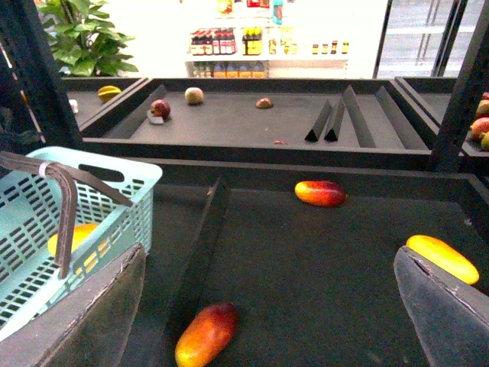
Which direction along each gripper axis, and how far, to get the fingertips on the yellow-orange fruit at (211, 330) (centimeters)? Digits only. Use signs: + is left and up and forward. +5.9, -34.2, +20.8
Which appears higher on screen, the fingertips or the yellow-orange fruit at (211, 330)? the fingertips
